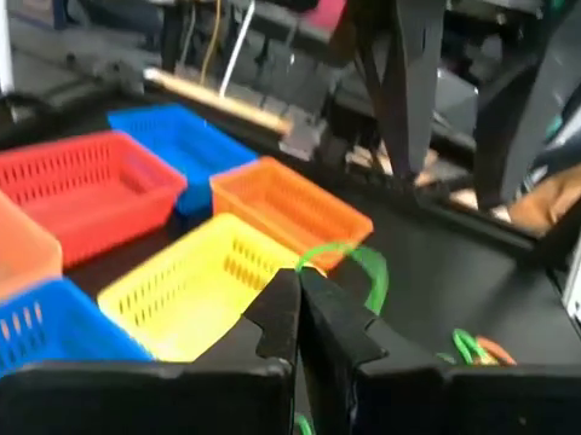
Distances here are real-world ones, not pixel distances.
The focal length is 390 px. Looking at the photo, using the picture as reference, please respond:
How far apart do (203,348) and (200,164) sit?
283 mm

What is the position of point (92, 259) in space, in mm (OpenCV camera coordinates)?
(-180, 38, 342)

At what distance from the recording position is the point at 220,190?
39.6cm

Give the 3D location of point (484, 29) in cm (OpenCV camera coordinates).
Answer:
(7.8, -7.6, 16.5)

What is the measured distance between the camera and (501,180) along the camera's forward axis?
0.128 metres

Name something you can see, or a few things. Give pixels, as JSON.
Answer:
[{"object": "green rubber band", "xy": [358, 268]}]

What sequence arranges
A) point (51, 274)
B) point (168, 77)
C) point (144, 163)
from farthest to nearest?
point (168, 77)
point (144, 163)
point (51, 274)

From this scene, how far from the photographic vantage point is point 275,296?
87 mm

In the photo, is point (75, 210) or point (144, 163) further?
point (144, 163)

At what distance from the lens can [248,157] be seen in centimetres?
48.0

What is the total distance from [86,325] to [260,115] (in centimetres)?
54.8

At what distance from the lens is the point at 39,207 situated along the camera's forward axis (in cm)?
36.3

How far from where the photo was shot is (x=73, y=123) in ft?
1.686

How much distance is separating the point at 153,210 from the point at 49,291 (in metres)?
0.138

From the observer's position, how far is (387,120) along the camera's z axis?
13.7 centimetres

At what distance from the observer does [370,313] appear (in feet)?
0.263

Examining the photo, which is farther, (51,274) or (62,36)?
(62,36)

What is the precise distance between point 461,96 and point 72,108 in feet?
2.915
